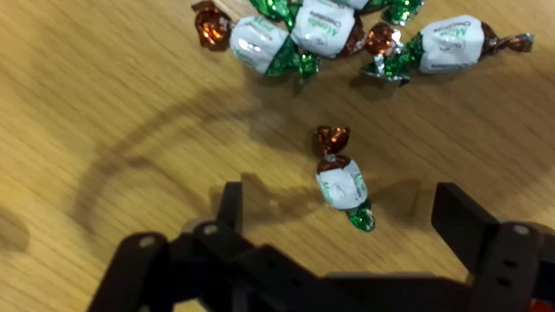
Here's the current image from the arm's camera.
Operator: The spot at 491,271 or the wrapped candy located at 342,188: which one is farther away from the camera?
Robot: The wrapped candy located at 342,188
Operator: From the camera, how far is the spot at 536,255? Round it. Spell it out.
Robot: Ten centimetres
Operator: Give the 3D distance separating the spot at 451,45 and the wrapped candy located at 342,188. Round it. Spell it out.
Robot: Seven centimetres
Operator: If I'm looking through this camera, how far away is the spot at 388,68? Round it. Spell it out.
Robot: Fourteen centimetres
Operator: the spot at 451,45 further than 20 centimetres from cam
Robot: Nope
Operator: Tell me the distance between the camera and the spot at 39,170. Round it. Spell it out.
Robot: Nineteen centimetres
